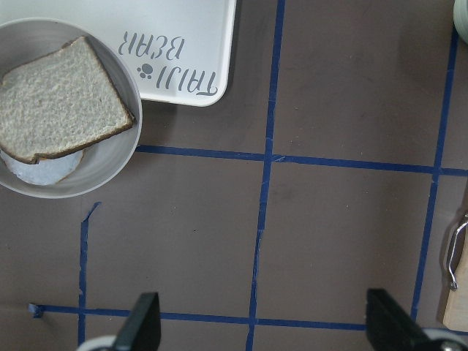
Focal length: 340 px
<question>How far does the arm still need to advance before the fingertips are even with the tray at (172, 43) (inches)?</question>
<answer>12.0 inches</answer>
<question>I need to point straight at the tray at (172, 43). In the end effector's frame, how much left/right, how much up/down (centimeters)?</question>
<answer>9.4 centimeters left, 19.7 centimeters up</answer>
